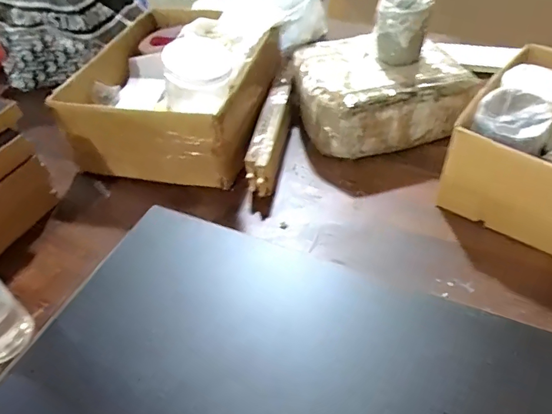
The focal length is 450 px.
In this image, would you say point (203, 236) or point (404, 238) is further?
point (404, 238)

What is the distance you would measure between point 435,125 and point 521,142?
17.9 cm

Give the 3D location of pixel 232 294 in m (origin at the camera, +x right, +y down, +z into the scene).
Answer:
(-0.050, 0.100, 0.511)

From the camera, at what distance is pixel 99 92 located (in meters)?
0.66

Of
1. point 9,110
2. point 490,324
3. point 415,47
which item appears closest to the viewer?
point 490,324

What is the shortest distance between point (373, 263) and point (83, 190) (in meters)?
0.40

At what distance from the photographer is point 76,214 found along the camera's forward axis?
612 millimetres

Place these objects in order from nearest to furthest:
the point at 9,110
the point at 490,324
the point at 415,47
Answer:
1. the point at 490,324
2. the point at 9,110
3. the point at 415,47

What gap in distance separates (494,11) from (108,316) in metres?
1.39

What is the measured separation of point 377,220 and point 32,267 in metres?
0.44

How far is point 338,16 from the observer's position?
1.62 m

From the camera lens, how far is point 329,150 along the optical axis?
646mm

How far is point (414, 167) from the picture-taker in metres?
0.62

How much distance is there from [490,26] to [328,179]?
1044 millimetres

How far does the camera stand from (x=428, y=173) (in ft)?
2.01

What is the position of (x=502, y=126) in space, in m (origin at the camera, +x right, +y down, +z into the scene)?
(0.243, -0.087, 0.479)

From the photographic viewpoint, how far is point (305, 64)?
660 mm

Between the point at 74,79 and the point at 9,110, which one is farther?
the point at 74,79

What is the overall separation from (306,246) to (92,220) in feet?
0.97

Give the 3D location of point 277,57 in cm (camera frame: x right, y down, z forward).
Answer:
(0.2, -24.2, 72.3)

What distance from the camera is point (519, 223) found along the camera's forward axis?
0.51m

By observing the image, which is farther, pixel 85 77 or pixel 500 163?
pixel 85 77

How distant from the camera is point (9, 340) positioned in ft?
1.54
